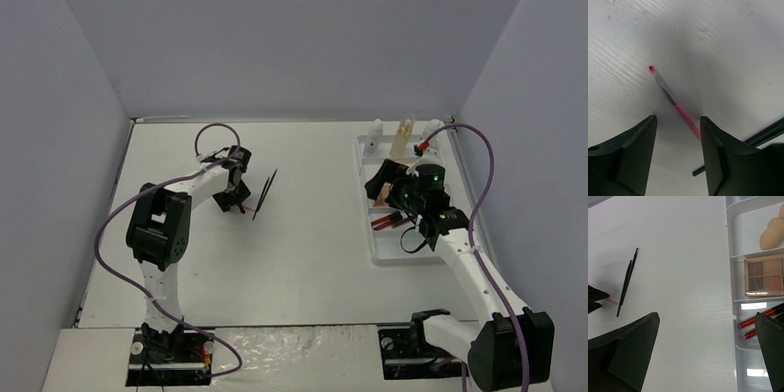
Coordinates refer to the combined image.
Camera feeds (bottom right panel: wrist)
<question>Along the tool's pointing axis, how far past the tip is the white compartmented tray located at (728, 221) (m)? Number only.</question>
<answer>0.223</answer>
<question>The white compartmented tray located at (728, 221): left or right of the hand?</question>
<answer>right</answer>
